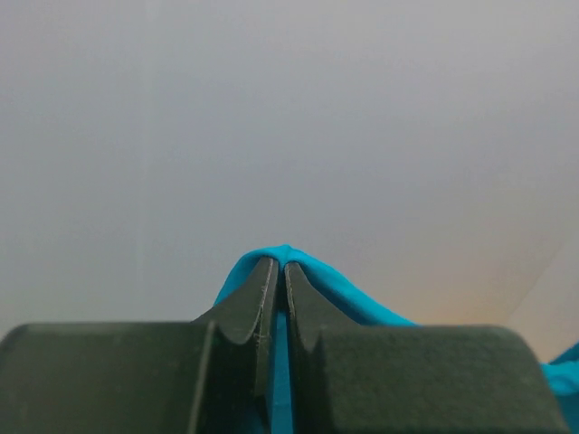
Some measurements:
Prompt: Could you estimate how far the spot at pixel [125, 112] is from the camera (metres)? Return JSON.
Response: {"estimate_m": 0.44}

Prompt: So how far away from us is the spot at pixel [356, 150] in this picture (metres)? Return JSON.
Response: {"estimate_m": 0.53}

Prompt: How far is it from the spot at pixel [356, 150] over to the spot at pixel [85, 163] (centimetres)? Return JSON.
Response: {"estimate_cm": 37}

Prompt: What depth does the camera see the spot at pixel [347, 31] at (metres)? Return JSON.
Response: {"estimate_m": 0.44}

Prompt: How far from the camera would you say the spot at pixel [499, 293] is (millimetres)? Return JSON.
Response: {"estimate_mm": 768}

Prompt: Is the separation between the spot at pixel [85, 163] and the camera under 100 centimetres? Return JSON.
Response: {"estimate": true}

